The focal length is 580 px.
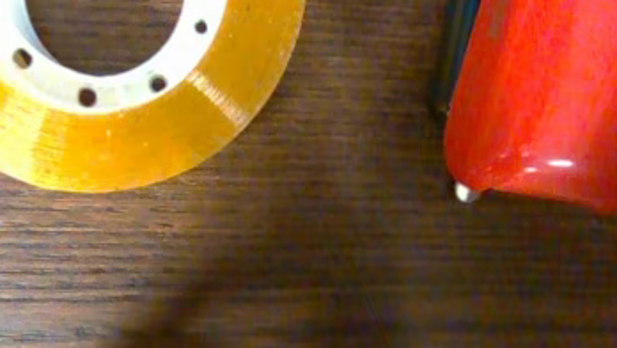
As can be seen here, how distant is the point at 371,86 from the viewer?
9.6cm

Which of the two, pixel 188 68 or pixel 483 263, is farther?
pixel 483 263

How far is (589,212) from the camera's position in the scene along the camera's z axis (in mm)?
103

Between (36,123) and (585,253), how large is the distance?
91mm

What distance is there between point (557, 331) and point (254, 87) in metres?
0.07

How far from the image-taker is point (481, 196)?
0.10 m

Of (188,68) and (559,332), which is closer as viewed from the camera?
(188,68)

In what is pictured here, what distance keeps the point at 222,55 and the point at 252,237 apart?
0.100 feet

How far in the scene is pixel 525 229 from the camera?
0.10 meters

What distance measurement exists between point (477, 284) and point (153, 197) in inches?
2.24

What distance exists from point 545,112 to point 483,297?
43 millimetres

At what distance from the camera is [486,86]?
7.2cm

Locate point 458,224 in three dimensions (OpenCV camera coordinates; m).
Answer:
(0.025, 0.009, 0.100)

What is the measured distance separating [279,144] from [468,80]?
0.105 ft

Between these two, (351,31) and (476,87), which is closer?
(476,87)

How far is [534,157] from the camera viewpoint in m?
0.07

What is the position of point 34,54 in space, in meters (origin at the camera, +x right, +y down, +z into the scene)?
(-0.037, -0.016, 0.075)

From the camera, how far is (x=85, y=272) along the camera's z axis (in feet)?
0.30

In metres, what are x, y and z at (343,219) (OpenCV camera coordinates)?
(0.005, 0.008, 0.097)

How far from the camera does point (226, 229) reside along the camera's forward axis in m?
0.09

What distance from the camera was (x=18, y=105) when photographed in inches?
2.88
